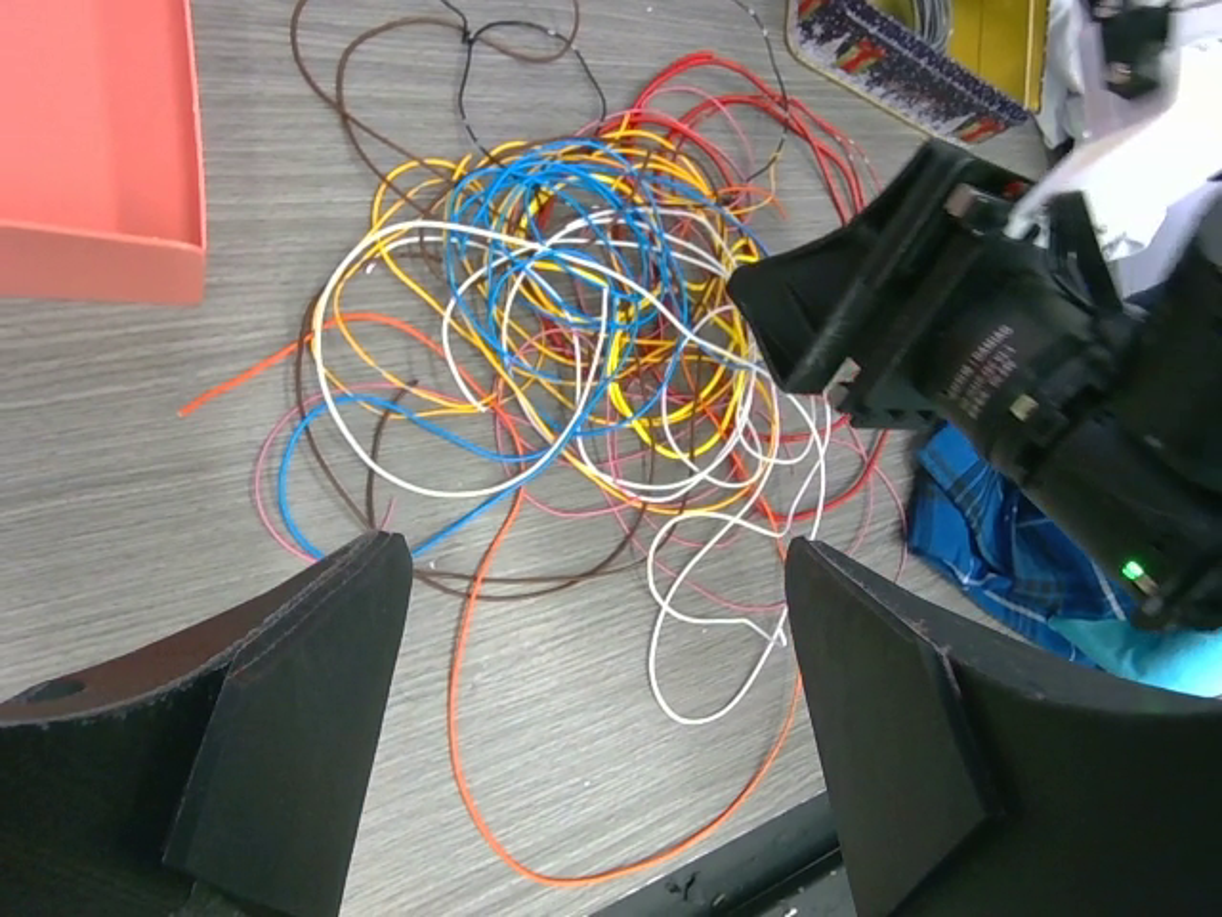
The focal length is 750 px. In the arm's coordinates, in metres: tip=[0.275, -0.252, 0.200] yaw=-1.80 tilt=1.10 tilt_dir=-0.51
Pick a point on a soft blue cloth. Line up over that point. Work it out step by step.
Soft blue cloth: pixel (974, 524)
Where the gripper would land: (387, 565)
Offset right in the image ≈ 0.344 m
Offset up in the image ≈ 0.026 m
Image right, in the arm's axes = (cos(yaw), sin(yaw)) = (cos(-1.80), sin(-1.80)) = (-0.227, -0.974)
Image up, in the arm's axes = (-sin(yaw), cos(yaw)) = (0.974, -0.227)
Move = offset right × image right + offset up × image up = 0.344 × (-0.227, -0.974) + 0.026 × (0.974, -0.227) = (-0.053, -0.341) m
Target = tip + move = (0.275, -0.252) + (-0.053, -0.341) = (0.222, -0.593) m
Distance to move = √((-0.053)² + (-0.341)²) = 0.345 m
Lined up to begin with (within 0.02 m)? 0.345 ≥ 0.02, so no
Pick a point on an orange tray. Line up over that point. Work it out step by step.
Orange tray: pixel (100, 90)
Where the gripper would land: (387, 565)
Offset right in the image ≈ -0.113 m
Offset up in the image ≈ 0.171 m
Image right, in the arm's axes = (cos(yaw), sin(yaw)) = (cos(-1.80), sin(-1.80)) = (-0.227, -0.974)
Image up, in the arm's axes = (-sin(yaw), cos(yaw)) = (0.974, -0.227)
Move = offset right × image right + offset up × image up = -0.113 × (-0.227, -0.974) + 0.171 × (0.974, -0.227) = (0.192, 0.071) m
Target = tip + move = (0.275, -0.252) + (0.192, 0.071) = (0.467, -0.181) m
Distance to move = √(0.192² + 0.071²) = 0.205 m
Lined up to begin with (within 0.02 m)? 0.205 ≥ 0.02, so no
